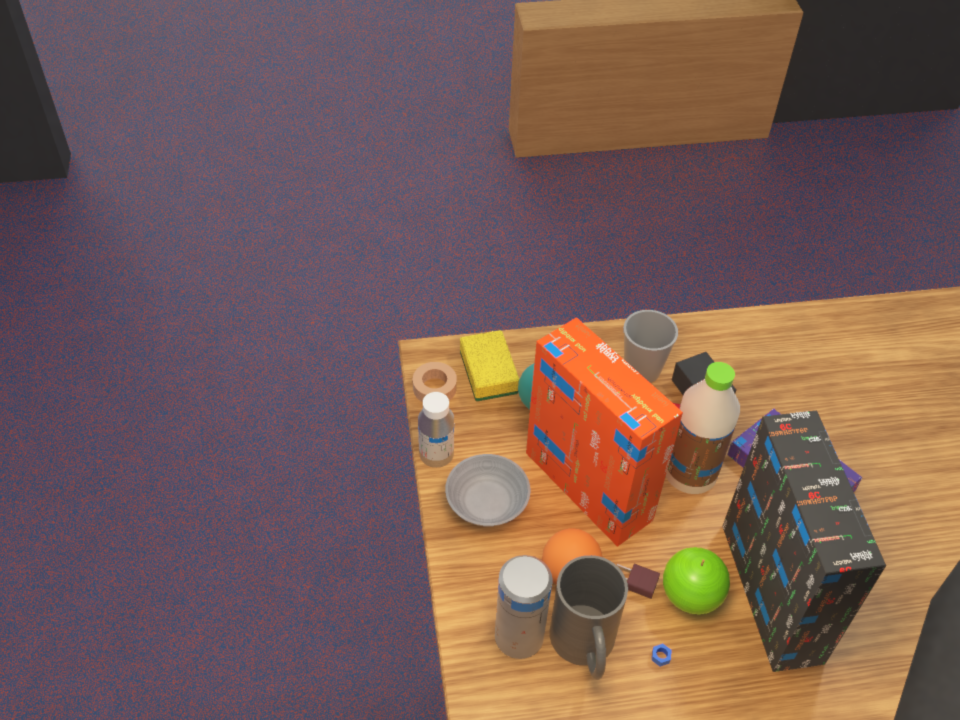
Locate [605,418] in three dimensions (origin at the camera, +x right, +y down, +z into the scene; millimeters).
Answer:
(130, 61, 1120)

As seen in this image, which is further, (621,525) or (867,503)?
(867,503)

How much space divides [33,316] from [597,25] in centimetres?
162.3

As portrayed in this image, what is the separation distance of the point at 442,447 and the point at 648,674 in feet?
1.14

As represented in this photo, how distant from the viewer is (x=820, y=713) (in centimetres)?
111.9

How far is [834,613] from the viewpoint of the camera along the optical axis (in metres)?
1.05

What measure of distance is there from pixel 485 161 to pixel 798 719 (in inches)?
88.21

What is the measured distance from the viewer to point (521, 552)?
123.4 centimetres

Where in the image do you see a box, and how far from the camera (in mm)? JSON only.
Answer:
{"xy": [600, 430], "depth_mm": 1141}

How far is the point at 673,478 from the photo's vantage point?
1287 mm

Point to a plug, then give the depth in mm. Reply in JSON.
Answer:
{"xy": [641, 580], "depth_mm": 1196}

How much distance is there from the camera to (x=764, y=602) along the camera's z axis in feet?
3.77

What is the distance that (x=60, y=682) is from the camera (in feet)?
6.85

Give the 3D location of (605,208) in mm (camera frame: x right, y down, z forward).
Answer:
(349, -421, 3003)

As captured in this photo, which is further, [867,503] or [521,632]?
[867,503]

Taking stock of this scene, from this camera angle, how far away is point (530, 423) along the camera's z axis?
1.27 meters

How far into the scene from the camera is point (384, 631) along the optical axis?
85.49 inches

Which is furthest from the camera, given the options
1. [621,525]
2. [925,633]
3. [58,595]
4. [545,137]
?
[545,137]

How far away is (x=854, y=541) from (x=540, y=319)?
1.75 meters
